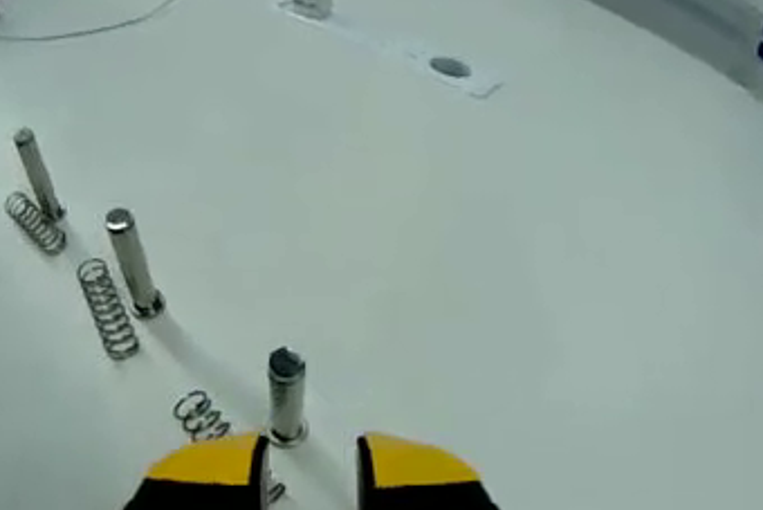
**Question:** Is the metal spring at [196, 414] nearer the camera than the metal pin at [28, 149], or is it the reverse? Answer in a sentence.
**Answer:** It's the metal spring.

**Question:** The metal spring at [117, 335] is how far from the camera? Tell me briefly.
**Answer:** Looks like 0.194 m.

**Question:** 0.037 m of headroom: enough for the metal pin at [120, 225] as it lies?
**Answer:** no

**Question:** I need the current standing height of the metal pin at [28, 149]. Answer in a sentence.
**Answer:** It's 0.053 m tall.

